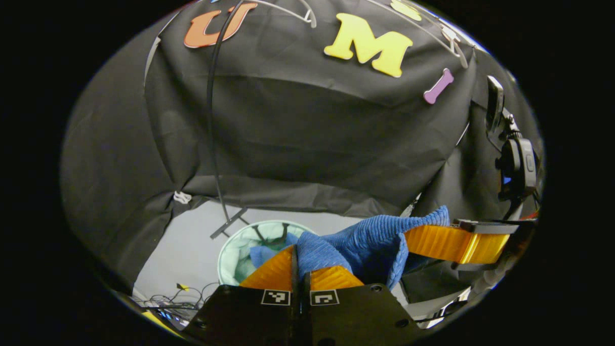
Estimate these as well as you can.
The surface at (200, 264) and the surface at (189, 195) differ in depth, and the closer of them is the surface at (200, 264).
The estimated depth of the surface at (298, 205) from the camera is 97.5 cm.
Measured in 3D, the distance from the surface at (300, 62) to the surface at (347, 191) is 79.4 cm.
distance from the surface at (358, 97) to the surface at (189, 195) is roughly 112.0 cm
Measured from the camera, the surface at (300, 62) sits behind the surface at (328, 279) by 34.2 cm.
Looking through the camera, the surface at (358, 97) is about 52.0 cm away.
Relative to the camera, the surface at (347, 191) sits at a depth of 93.9 cm.
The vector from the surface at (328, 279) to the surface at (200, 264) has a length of 95.4 cm.
